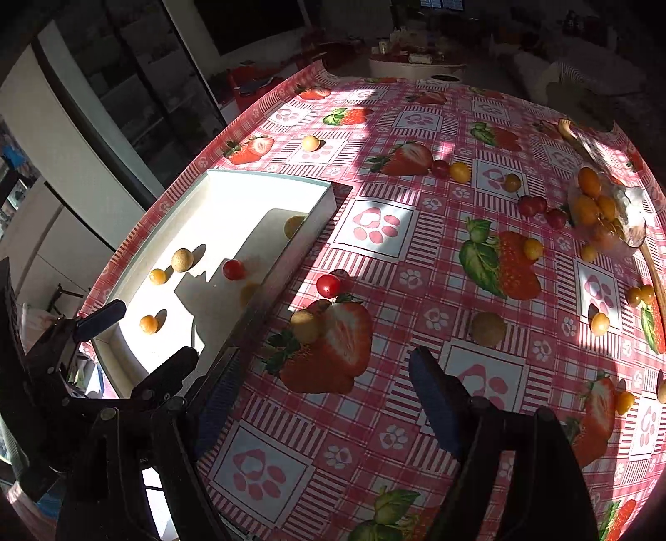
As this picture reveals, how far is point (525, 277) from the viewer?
0.17 meters

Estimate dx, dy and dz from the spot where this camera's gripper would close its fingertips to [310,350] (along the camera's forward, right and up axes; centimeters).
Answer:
(6.4, -1.4, -1.5)

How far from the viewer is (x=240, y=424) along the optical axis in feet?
0.57

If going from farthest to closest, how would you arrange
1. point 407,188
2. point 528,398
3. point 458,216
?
point 407,188, point 458,216, point 528,398

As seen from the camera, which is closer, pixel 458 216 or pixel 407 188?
pixel 458 216

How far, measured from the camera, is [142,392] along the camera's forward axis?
10.4 centimetres

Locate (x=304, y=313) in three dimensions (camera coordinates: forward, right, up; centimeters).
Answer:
(18.6, -1.6, -2.1)

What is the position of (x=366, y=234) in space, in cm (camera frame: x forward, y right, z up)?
(23.4, 3.7, 4.6)

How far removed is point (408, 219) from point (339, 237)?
2.73 inches

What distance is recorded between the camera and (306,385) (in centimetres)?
18.0

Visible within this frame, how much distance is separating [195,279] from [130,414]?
21.3 cm

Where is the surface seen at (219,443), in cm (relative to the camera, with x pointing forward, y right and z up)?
(16.7, -8.8, -13.1)

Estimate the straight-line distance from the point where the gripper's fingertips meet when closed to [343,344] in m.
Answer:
0.06

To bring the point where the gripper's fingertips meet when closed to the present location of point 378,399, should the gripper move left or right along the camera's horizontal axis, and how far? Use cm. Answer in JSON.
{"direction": "right", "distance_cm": 3.5}

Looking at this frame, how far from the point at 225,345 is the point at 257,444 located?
81 mm

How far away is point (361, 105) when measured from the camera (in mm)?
395

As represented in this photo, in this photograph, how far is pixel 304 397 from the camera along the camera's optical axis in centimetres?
17.6

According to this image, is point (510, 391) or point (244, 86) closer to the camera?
point (510, 391)

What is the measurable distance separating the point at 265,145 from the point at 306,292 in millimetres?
300

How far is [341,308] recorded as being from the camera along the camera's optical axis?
0.673 ft

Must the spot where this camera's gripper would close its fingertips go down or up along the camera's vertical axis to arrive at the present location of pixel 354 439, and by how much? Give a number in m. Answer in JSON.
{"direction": "down", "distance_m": 0.071}

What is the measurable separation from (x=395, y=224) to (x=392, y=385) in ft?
0.48

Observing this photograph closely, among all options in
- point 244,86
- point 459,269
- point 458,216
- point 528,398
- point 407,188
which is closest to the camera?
point 528,398

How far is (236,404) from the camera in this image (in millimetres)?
182

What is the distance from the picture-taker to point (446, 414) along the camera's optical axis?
0.229 ft

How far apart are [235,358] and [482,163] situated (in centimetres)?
33.5

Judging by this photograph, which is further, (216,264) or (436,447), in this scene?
(216,264)
